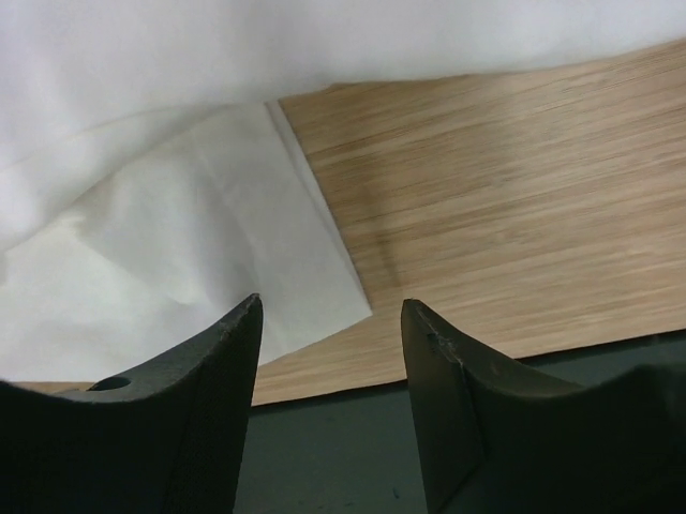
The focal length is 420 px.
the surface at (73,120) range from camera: 144mm
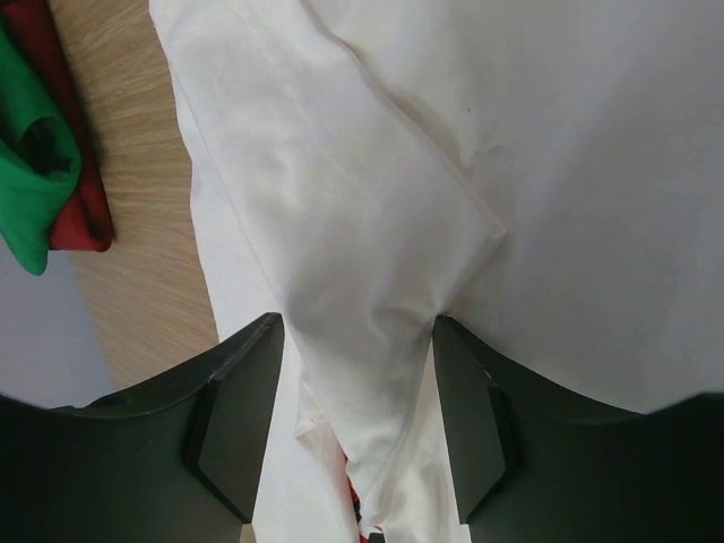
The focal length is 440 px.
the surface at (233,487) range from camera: 94mm
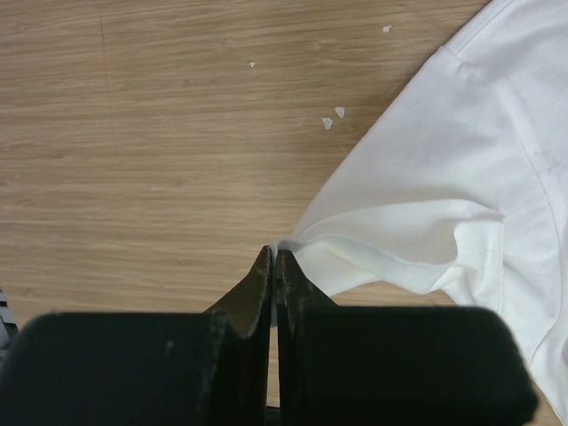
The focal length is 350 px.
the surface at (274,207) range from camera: 249mm
